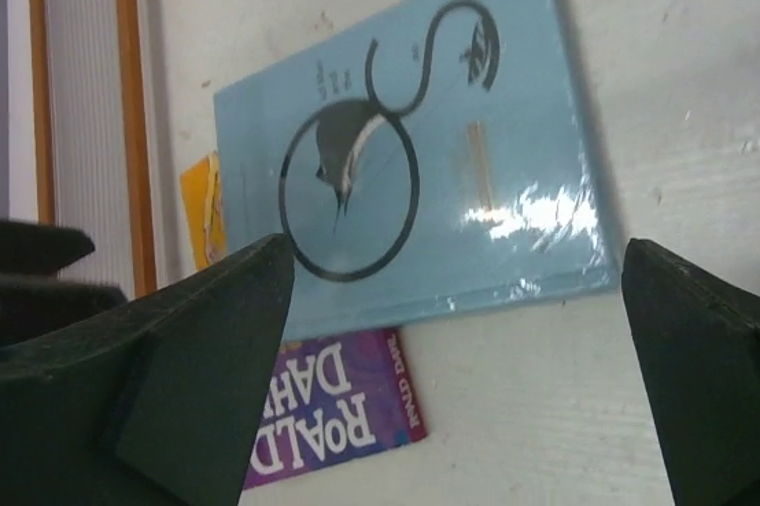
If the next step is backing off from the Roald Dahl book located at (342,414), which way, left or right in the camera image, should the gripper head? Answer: right
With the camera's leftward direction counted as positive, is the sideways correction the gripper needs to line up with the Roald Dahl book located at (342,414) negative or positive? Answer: positive
